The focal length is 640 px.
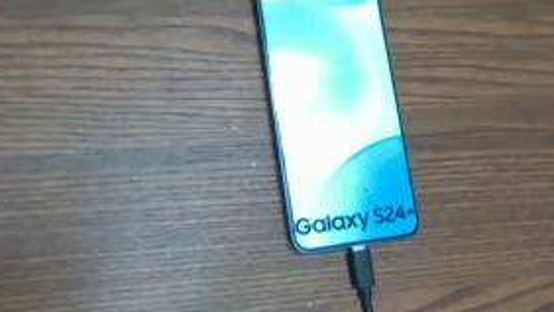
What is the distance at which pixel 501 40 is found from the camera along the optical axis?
1.349 feet

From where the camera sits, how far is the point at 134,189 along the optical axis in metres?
0.329

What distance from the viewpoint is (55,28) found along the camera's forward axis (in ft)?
1.082

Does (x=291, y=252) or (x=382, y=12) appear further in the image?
(x=382, y=12)

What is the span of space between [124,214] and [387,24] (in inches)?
7.59

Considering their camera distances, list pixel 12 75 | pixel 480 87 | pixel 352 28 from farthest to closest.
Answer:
pixel 480 87 → pixel 352 28 → pixel 12 75

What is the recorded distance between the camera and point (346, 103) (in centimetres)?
36.3

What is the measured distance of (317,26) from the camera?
365 mm

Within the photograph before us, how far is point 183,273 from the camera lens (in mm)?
330

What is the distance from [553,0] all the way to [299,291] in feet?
0.855

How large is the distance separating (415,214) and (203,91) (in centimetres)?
13.7

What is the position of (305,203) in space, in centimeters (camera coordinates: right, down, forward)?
(1.5, 2.5, 34.7)

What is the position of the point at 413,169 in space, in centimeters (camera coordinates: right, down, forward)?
(8.0, 0.8, 37.8)

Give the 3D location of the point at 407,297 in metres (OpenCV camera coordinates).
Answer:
(0.073, 0.079, 0.364)

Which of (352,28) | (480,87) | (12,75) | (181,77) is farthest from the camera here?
(480,87)

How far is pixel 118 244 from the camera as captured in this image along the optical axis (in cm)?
32.3

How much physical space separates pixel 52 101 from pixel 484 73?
0.259 metres

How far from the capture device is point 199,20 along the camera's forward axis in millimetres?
354

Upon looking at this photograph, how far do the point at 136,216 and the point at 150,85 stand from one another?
7.0 cm

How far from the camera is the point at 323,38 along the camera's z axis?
0.365 m

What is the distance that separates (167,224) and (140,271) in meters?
0.027

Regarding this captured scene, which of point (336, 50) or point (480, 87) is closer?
point (336, 50)
